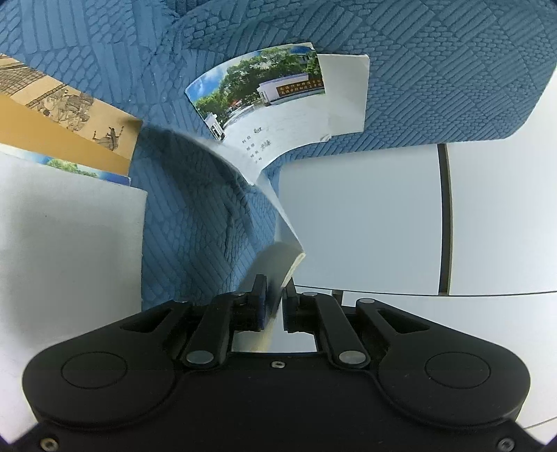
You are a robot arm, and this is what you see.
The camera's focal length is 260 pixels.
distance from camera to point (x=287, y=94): 33.2 cm
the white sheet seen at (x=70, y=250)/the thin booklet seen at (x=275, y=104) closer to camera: the white sheet
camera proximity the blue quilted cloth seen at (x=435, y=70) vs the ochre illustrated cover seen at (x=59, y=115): the ochre illustrated cover
